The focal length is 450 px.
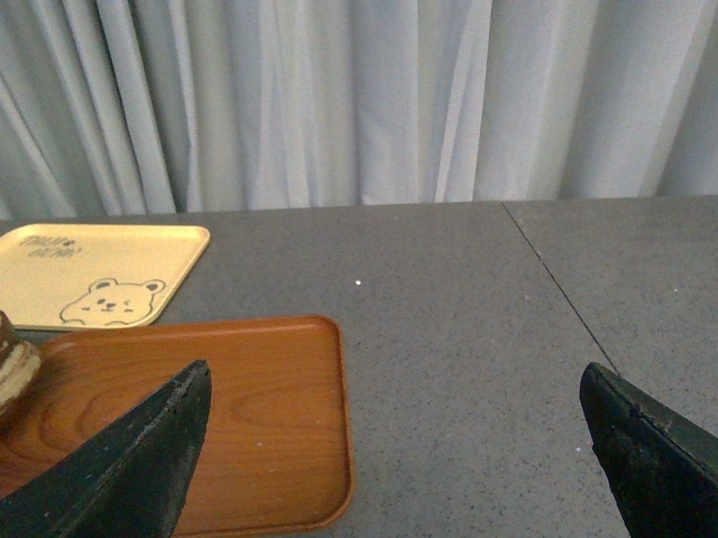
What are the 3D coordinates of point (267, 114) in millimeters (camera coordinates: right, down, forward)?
(-130, -225, 628)

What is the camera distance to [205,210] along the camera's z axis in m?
0.729

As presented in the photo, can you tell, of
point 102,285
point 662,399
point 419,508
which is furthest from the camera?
point 102,285

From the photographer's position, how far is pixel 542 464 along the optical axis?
1.116 ft

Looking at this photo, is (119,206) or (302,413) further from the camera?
(119,206)

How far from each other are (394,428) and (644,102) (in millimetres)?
601

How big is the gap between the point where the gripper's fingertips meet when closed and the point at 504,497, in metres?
0.277

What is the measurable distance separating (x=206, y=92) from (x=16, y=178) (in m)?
0.340

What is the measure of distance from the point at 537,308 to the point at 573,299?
50 millimetres

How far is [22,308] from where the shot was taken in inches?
20.09

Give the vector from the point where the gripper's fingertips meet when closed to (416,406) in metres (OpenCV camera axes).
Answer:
(0.042, 0.092, 0.286)

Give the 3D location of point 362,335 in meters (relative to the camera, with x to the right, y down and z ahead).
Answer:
(0.003, 0.064, 0.464)

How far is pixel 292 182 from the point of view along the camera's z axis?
0.697 m

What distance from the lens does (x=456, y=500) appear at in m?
0.317

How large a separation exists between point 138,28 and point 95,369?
0.440 meters

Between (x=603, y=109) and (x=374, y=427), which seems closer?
(x=374, y=427)

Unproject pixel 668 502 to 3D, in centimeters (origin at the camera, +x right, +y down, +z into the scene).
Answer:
(5.2, 3.9, 7.5)

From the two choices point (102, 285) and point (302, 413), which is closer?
point (302, 413)

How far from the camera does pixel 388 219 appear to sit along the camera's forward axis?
686mm

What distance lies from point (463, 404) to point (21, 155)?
71.2 cm

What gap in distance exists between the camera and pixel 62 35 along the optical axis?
22.18 inches

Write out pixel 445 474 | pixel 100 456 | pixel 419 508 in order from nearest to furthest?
pixel 100 456
pixel 419 508
pixel 445 474

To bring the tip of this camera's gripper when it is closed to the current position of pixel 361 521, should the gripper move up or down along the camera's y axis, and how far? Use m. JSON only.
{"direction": "down", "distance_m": 0.148}

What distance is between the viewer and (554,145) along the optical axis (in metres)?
0.703

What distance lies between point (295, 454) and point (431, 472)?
0.105m

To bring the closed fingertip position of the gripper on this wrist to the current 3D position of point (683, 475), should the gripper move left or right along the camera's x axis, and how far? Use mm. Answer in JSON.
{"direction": "right", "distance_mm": 44}

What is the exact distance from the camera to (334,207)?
0.724m
